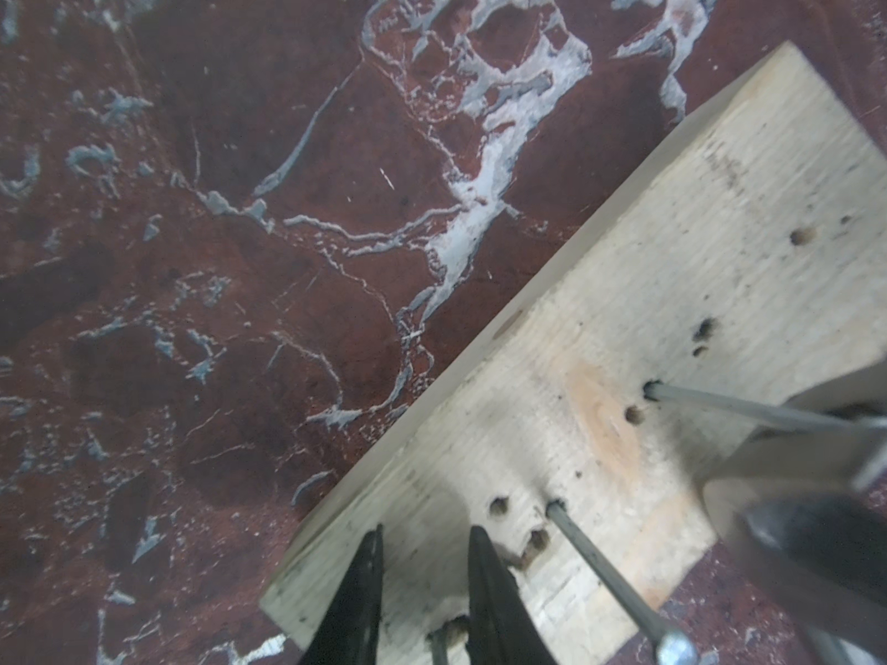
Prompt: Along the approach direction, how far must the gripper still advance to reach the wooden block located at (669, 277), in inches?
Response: 1.3 in

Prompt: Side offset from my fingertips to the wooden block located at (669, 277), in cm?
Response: right 6.6 cm

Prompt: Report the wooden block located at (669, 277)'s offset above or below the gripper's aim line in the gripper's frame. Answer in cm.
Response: up 5.5 cm

